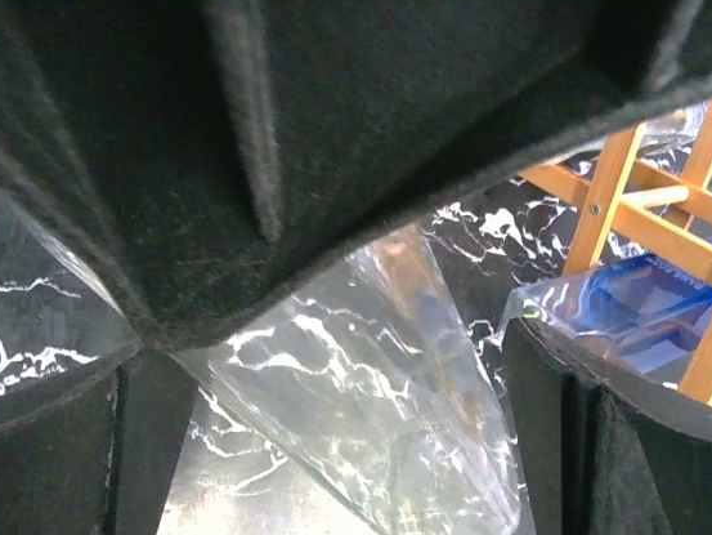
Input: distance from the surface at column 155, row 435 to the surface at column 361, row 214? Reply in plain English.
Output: The Euclidean distance from the surface at column 155, row 435 to the surface at column 361, row 214 measures 2.7 inches.
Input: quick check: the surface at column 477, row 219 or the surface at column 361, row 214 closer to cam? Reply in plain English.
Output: Of the surface at column 477, row 219 and the surface at column 361, row 214, nearest the camera position is the surface at column 361, row 214.
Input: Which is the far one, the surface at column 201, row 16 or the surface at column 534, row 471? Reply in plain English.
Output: Between the surface at column 201, row 16 and the surface at column 534, row 471, the more distant from the lens is the surface at column 534, row 471.
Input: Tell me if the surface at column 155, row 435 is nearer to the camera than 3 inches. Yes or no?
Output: No
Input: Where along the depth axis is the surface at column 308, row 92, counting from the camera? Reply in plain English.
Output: The depth of the surface at column 308, row 92 is 2.3 inches.
